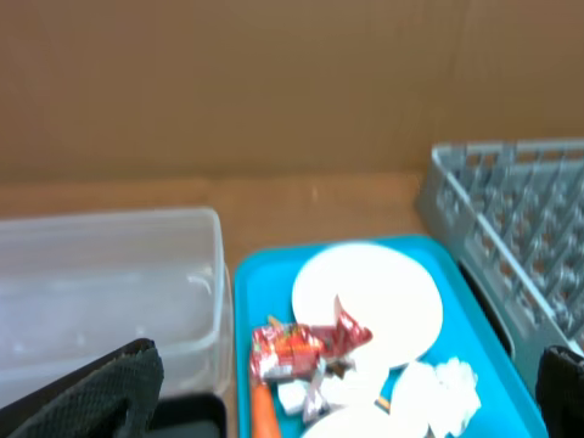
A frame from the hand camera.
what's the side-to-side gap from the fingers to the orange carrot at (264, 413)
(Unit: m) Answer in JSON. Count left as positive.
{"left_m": 0.081}

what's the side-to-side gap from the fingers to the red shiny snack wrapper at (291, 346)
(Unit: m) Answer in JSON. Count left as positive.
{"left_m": 0.064}

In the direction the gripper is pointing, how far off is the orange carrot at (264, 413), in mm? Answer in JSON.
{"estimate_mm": 184}

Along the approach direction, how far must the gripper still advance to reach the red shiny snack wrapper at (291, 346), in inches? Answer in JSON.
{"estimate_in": 10.0}

